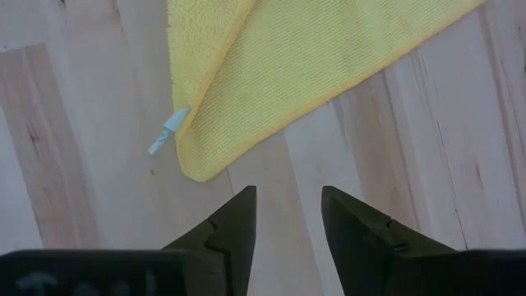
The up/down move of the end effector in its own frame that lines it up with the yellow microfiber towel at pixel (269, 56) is 2.0 in up.
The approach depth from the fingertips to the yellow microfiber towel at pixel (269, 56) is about 3.8 in.
